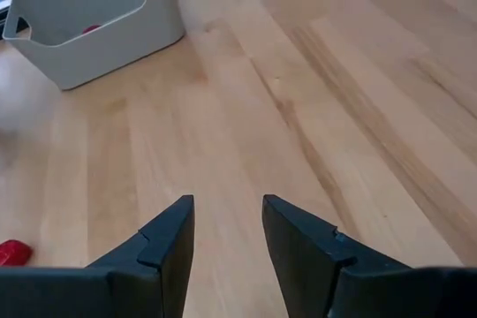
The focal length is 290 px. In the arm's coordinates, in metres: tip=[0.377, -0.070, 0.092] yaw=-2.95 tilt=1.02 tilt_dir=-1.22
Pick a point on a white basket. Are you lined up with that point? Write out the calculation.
White basket: at (74, 56)
Going straight down, the gripper lands at: (260, 278)
Offset right in the image ≈ -0.172 m
Offset up in the image ≈ 0.236 m
Image right, in the arm's axes = (cos(yaw), sin(yaw)) = (cos(-2.95), sin(-2.95)) = (-0.982, -0.190)
Image up, in the arm's axes = (-sin(yaw), cos(yaw)) = (0.190, -0.982)
Move = offset right × image right + offset up × image up = -0.172 × (-0.982, -0.190) + 0.236 × (0.190, -0.982) = (0.214, -0.199) m
Goal = tip + move = (0.377, -0.070) + (0.214, -0.199) = (0.591, -0.269) m
Length of the move = √(0.214² + (-0.199)²) = 0.292 m
Lined up (within 0.02 m)? 0.292 ≥ 0.02, so no
